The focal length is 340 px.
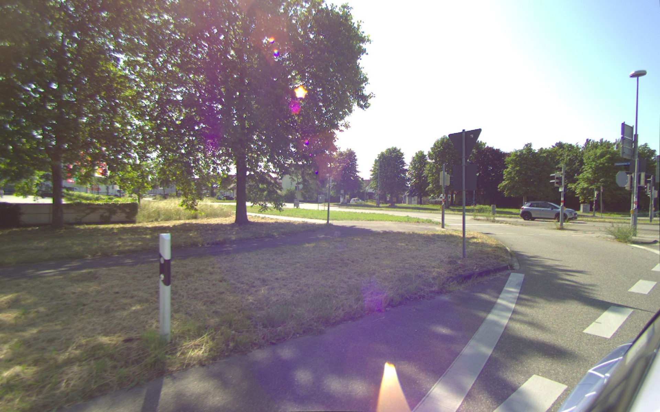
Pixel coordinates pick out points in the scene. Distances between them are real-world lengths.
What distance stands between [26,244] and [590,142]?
249 ft

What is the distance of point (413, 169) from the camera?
7375 centimetres

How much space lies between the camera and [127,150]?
19.6m

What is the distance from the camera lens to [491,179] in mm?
66900

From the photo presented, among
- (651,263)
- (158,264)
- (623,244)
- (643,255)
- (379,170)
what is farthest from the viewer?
(379,170)

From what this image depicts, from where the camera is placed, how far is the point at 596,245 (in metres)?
11.8

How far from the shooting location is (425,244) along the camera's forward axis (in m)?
10.5

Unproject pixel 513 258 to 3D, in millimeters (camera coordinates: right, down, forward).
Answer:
(4403, 1281, 8003)

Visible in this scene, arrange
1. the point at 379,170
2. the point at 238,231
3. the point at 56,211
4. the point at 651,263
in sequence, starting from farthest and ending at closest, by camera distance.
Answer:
the point at 379,170, the point at 56,211, the point at 238,231, the point at 651,263

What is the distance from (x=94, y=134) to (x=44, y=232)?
5242 mm

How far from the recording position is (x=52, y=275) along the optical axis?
644 centimetres

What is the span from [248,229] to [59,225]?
9.82 meters

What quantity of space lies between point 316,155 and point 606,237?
44.1 feet

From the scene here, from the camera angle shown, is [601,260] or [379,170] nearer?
[601,260]

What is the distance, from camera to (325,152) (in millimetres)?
20758

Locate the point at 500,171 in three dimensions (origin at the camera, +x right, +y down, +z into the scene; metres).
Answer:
(34.28, -5.83, 66.92)

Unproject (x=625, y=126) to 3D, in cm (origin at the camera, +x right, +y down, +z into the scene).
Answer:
(1726, -421, 1965)

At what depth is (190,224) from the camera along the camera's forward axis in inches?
813

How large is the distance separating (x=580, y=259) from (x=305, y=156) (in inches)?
570

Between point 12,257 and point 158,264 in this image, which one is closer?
point 158,264

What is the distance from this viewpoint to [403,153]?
205 ft

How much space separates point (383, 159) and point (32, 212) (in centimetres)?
5185

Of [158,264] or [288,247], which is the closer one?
[158,264]
